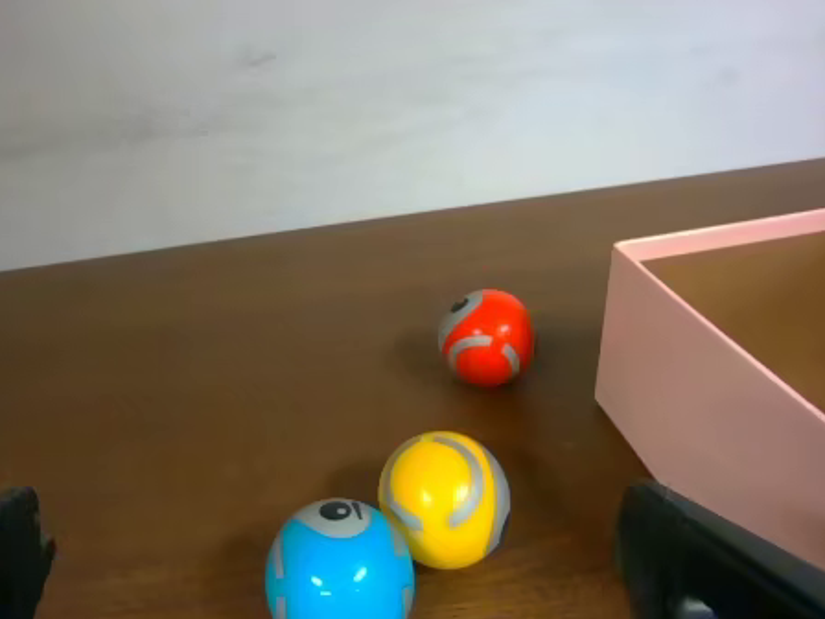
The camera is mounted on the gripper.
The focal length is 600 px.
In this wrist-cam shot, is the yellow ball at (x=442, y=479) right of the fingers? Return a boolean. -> true
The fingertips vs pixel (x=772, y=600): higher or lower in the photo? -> higher
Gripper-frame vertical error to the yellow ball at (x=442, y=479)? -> down 10.4cm
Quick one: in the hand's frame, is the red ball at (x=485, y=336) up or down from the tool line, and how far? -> down 9.8cm
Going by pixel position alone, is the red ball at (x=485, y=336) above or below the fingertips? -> above
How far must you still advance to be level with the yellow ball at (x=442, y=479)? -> 12.1cm
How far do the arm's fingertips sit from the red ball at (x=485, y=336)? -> 26.8cm
